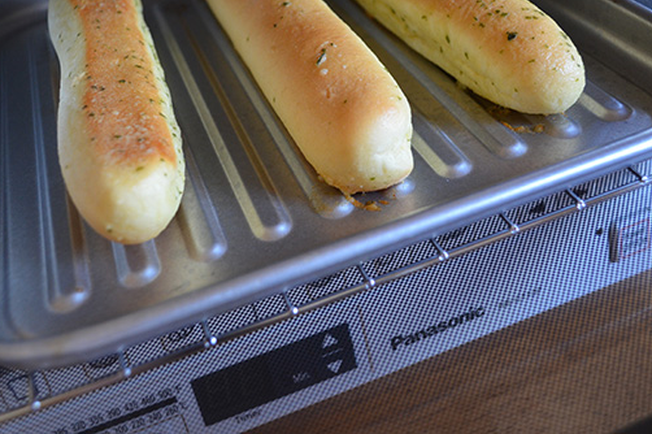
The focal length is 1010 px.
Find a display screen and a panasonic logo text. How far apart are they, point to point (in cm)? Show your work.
Display screen: at (274, 374), depth ≈ 34.6 cm
Panasonic logo text: at (435, 329), depth ≈ 35.5 cm
Gap in the image plane ≈ 5.8 cm
Depth gap = 35.5 - 34.6 = 0.9 cm
Total distance = √(gap in the image plane² + depth gap²) = √(5.8² + 0.9²) = 5.9 cm
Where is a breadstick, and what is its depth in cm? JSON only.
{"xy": [113, 107], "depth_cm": 36.4}
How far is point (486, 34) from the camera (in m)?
0.388
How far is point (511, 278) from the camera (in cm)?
35.8
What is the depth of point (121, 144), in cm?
34.7
